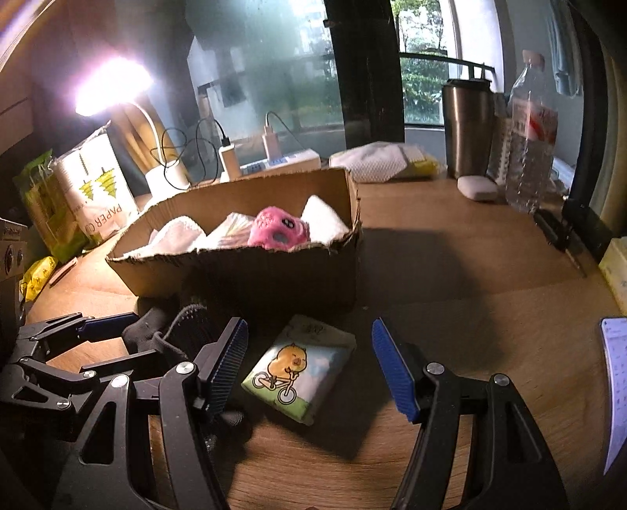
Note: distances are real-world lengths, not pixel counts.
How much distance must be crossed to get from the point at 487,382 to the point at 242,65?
653mm

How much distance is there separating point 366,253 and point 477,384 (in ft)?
0.591

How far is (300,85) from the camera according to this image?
461mm

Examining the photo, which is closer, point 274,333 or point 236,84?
point 274,333

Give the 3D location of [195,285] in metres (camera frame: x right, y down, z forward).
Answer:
(-0.085, 0.022, 0.165)

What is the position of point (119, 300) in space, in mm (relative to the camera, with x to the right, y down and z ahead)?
(-250, 58, 240)

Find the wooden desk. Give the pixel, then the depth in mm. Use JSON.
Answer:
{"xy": [450, 283], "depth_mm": 186}

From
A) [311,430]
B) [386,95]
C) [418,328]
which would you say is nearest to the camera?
[311,430]

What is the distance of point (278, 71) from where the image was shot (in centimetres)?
43.7

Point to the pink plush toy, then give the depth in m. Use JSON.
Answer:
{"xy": [276, 228], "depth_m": 0.206}

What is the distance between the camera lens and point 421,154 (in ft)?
1.087

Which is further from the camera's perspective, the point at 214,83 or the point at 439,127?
the point at 439,127

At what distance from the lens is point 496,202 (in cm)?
26.2

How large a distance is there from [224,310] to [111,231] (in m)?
0.439

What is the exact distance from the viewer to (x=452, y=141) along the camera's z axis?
0.995 feet

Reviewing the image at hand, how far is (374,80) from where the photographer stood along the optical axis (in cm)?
39.4

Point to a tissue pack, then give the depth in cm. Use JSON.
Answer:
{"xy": [300, 369], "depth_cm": 13.1}

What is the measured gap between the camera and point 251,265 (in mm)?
161

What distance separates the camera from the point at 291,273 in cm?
16.4

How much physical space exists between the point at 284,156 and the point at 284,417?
44.4cm
